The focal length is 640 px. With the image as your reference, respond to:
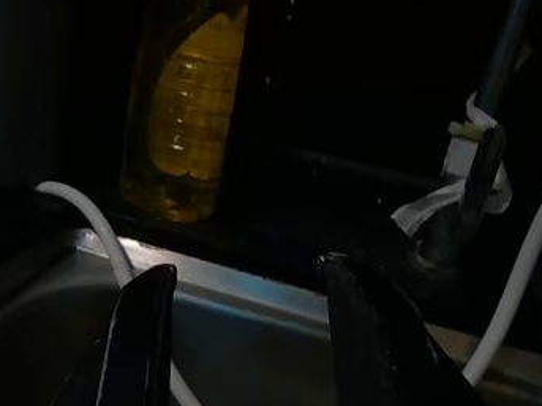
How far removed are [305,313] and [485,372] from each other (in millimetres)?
113

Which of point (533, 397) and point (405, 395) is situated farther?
point (533, 397)

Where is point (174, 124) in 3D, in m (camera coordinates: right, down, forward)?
(-0.070, -0.057, 0.450)

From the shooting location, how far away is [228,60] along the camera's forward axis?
42.8cm

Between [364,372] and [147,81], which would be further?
[147,81]

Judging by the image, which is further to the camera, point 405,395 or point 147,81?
point 147,81

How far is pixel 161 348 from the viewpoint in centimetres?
8.3

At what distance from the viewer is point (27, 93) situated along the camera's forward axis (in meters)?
0.42

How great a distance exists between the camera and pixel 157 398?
0.07 m

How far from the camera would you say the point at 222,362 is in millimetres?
428

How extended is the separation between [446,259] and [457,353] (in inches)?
2.44

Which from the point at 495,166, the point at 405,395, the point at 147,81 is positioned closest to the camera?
the point at 405,395

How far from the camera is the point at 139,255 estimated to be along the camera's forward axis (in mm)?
440

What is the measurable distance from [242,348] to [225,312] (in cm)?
2.6

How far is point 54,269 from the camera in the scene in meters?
0.42

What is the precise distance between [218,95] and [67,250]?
5.99 inches

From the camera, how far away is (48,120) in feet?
1.44

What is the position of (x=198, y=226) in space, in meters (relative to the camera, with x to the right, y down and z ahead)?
(-0.053, 0.016, 0.455)

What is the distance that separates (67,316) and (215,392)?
0.370 feet

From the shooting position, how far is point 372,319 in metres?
0.09

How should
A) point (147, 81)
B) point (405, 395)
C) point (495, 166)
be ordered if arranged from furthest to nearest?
1. point (147, 81)
2. point (495, 166)
3. point (405, 395)

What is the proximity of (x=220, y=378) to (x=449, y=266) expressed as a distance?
0.17 m

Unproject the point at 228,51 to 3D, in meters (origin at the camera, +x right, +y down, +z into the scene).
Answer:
(-0.030, -0.103, 0.426)
